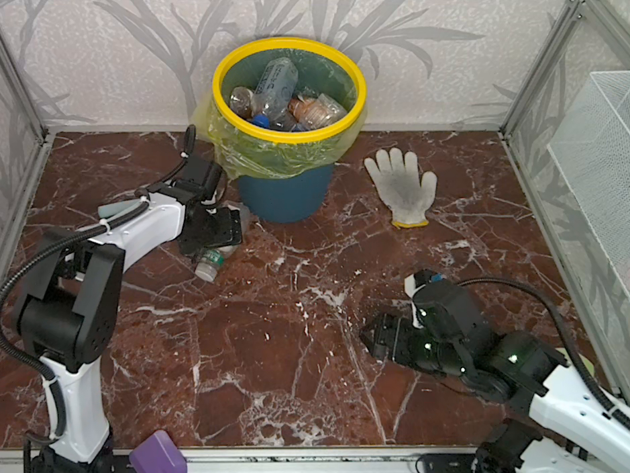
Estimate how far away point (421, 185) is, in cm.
112.6
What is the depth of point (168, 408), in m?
0.83
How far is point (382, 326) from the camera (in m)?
0.73
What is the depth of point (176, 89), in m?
1.20
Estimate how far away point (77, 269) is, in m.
0.56
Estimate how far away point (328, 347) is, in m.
0.89
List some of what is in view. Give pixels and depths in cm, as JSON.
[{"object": "square clear bottle blue cap", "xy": [278, 79], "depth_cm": 93.7}, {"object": "brown coffee bottle", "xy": [315, 113], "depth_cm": 86.9}, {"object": "white knitted work glove", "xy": [409, 192], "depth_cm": 110.5}, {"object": "teal bin with yellow rim", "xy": [286, 200], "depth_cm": 110.5}, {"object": "purple scoop with pink handle", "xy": [155, 459], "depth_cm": 76.2}, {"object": "yellow plastic bin liner", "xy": [240, 154], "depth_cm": 88.0}]
